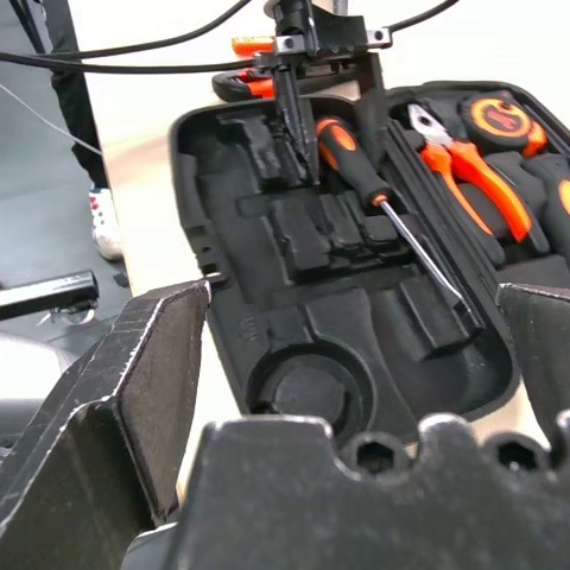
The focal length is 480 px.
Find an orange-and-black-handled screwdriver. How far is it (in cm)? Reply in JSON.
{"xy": [499, 125], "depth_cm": 34.6}
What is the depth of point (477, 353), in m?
0.24
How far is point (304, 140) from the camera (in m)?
0.29
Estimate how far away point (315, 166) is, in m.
0.30
